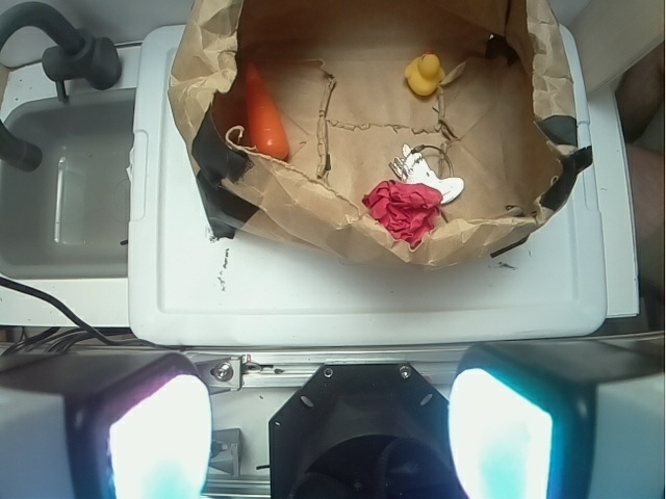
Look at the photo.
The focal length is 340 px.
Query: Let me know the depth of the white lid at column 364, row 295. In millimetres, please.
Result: 297
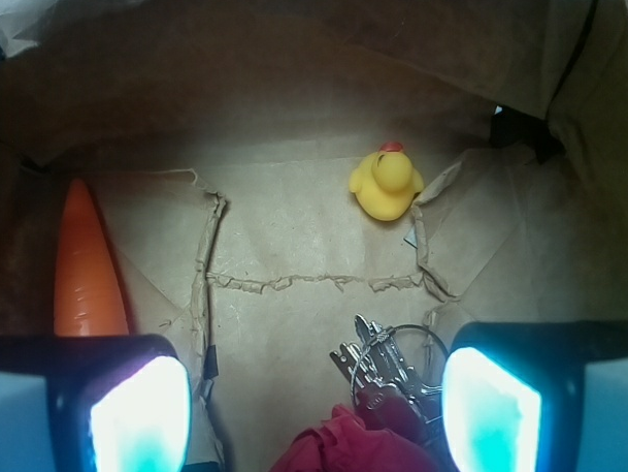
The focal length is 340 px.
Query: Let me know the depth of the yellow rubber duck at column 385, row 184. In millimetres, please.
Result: 159
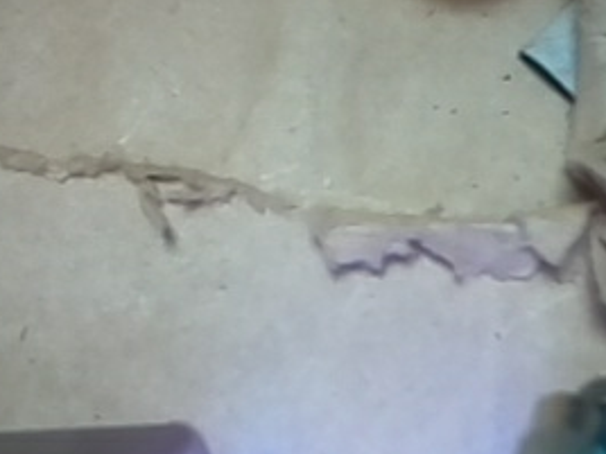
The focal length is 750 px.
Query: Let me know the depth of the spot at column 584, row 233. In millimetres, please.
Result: 71
